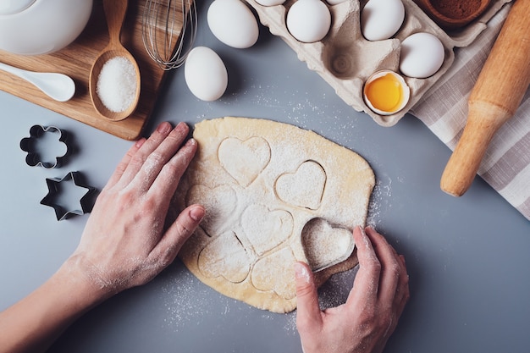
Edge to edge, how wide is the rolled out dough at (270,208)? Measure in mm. 200 mm
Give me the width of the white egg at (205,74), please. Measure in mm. 41 mm
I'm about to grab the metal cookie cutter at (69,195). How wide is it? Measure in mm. 48 mm
